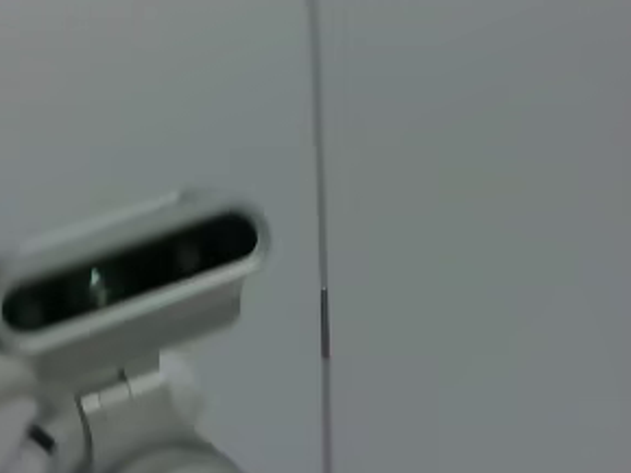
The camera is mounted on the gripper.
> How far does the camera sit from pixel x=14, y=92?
80.1 centimeters
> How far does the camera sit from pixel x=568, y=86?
82.2 centimeters
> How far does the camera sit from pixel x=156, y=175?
81.4 centimeters
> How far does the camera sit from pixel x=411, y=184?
82.6 centimeters
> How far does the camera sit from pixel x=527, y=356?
84.3 centimeters
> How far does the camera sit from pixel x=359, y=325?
83.6 centimeters
